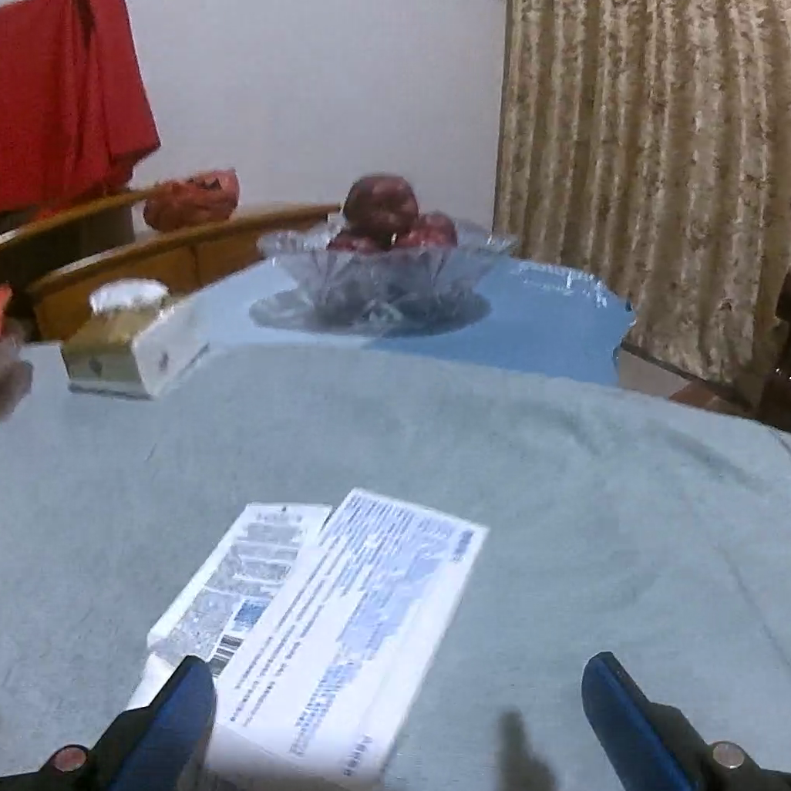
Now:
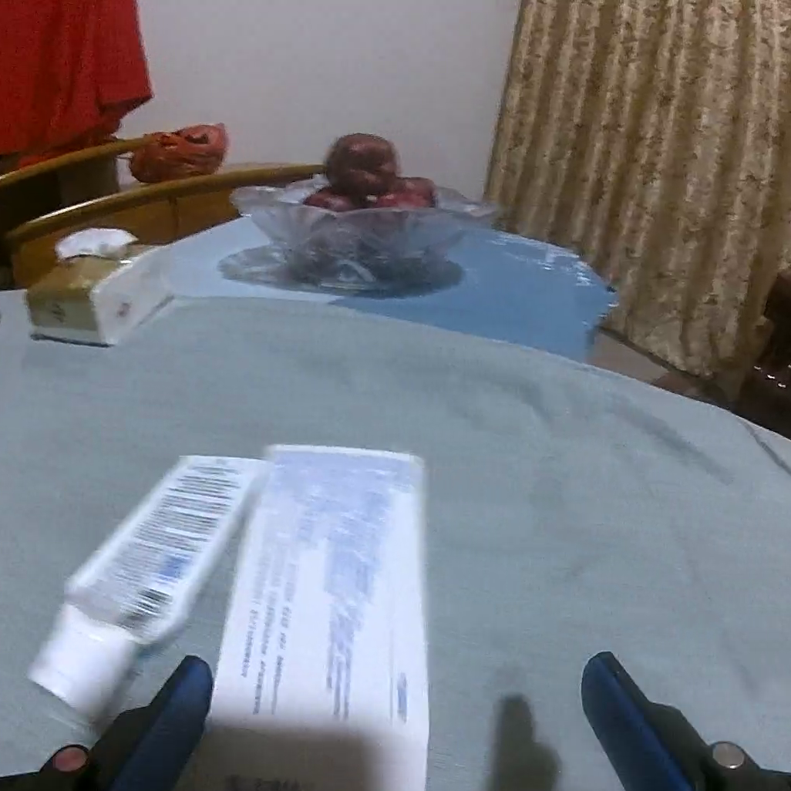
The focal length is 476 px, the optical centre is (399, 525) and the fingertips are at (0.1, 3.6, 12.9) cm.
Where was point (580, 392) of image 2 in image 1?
[617, 418]
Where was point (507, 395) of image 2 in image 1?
[549, 426]
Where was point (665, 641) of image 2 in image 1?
[716, 649]
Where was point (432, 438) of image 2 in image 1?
[482, 474]
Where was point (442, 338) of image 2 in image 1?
[483, 376]
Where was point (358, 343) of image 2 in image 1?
[400, 385]
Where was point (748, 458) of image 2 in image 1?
[778, 466]
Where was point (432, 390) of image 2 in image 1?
[477, 427]
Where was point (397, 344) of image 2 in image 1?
[439, 384]
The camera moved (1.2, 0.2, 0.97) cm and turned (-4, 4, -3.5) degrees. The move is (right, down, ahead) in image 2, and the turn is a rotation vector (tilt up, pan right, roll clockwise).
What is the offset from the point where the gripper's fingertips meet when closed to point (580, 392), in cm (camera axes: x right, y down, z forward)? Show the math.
Match in image 1: (617, 418)
Lens distortion: too large to triangulate
Depth ≈ 25.7 cm
Right of the camera ≈ 10.7 cm
Down from the camera ≈ -7.8 cm
Offset = (right, down, depth) - fingertips = (10.7, -7.8, 25.7) - (0.1, 3.6, 12.9) = (10.6, -11.4, 12.8) cm
Between the fingers? no
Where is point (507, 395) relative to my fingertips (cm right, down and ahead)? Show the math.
Match in image 1: (549, 426)
Lens distortion: too large to triangulate
Depth ≈ 25.5 cm
Right of the camera ≈ 6.1 cm
Down from the camera ≈ -7.3 cm
Offset = (right, down, depth) - fingertips = (6.1, -7.3, 25.5) - (0.1, 3.6, 12.9) = (6.0, -10.9, 12.6) cm
Between the fingers? no
